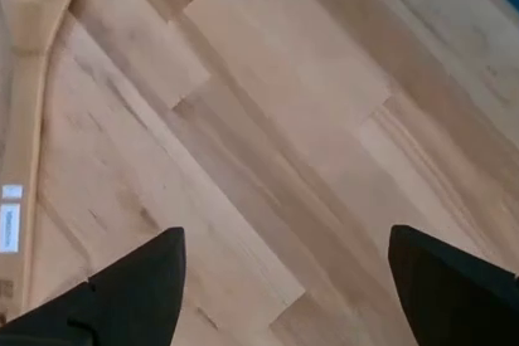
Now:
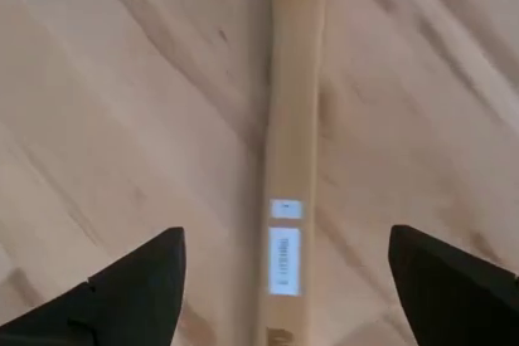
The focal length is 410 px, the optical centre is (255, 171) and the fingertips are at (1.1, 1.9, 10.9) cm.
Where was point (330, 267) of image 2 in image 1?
[47, 235]
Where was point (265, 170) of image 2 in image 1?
[2, 166]
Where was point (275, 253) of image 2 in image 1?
[3, 223]
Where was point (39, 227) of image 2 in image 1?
out of view
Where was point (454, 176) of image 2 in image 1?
[127, 172]
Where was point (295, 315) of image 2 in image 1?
[16, 267]
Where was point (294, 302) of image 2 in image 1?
[15, 258]
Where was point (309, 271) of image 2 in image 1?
[27, 235]
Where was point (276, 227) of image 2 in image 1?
[4, 203]
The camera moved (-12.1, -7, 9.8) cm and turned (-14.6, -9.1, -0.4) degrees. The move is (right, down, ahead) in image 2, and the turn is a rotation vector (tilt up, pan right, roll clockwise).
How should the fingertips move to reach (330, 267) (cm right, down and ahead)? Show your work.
Match in image 1: (47, 235)
Lens distortion: small
Without the rotation = (47, 235) rotated by (14.6, 9.1, 0.4) degrees = (125, 128)
Shift in x = 125 − 330 = -205 px
Pixels from centre = 125 − 255 = -130 px
Depth = (focal length × move right − pixels from centre × move ahead) / shift = (410 × (-12.1) − (-130) × 9.8) / (-205) = (-4961 − (-1274)) / (-205) = -3687 / (-205) = 18.0 cm
Right of the camera = (x − centre x) × depth / focal length = (330 − 255) × 18.0 / 410 = 3.3 cm
Down from the camera = (y − centre y) × depth / focal length = (267 − 171) × 18.0 / 410 = 4.2 cm
Offset = (right, down, depth) − fingertips = (3.3, 4.2, 18.0) − (1.1, 1.9, 10.9) = (2.2, 2.3, 7.1) cm
Between the fingers? no
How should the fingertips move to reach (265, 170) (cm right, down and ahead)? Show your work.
Match in image 1: (2, 166)
Lens distortion: small
Without the rotation = (2, 166) rotated by (14.6, 9.1, 0.4) degrees = (78, 62)
Shift in x = 78 − 265 = -187 px
Pixels from centre = 78 − 255 = -177 px
Depth = (focal length × move right − pixels from centre × move ahead) / shift = (410 × (-12.1) − (-177) × 9.8) / (-187) = (-4961 − (-1734.6)) / (-187) = -3226.4 / (-187) = 17.3 cm
Right of the camera = (x − centre x) × depth / focal length = (265 − 255) × 17.3 / 410 = 0.4 cm
Down from the camera = (y − centre y) × depth / focal length = (170 − 171) × 17.3 / 410 = 0.0 cm
Offset = (right, down, depth) − fingertips = (0.4, 0.0, 17.3) − (1.1, 1.9, 10.9) = (-0.7, -1.9, 6.4) cm
Between the fingers? no
